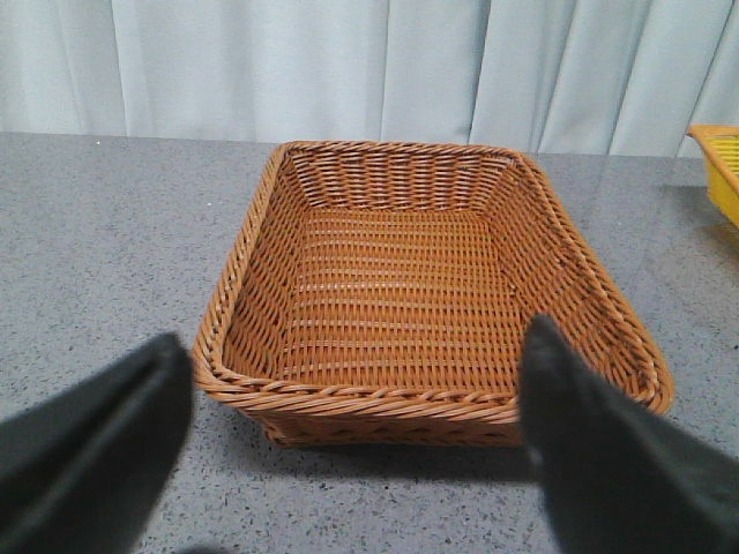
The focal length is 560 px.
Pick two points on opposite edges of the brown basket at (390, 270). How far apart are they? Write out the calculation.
True size: about 24.2 cm
Edge pixels: (214, 293), (620, 293)
Size in pixels = 620 - 214 = 406 px
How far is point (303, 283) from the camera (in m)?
0.434
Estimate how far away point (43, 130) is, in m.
0.699
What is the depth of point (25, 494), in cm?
6.8
